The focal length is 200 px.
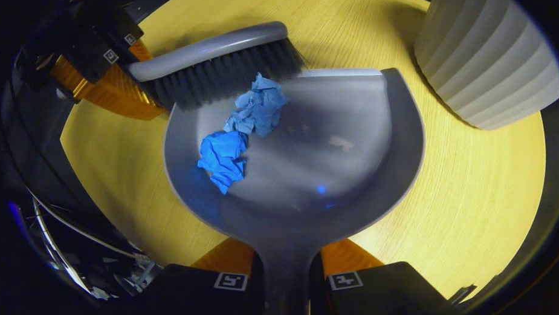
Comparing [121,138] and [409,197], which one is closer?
[409,197]

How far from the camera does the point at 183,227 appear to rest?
0.169m

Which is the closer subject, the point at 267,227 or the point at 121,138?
the point at 267,227

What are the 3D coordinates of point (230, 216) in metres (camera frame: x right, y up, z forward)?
(-0.037, -0.051, 0.136)

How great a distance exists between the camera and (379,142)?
0.468 feet

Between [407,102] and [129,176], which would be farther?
[129,176]

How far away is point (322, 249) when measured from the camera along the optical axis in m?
0.100

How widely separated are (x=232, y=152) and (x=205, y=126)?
0.038 meters

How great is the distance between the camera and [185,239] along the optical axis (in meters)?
0.167

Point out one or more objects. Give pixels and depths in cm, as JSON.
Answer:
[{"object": "dustpan", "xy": [342, 160], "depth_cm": 14.6}]

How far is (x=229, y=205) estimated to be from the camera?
146mm

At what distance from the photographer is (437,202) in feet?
0.445

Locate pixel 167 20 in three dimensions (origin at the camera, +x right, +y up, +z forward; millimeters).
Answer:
(-229, 301, 239)

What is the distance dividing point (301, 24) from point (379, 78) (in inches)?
5.34

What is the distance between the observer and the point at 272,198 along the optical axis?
0.491 feet

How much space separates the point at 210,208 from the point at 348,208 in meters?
0.102

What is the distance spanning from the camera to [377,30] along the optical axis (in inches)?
6.75

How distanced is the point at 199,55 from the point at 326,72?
102mm
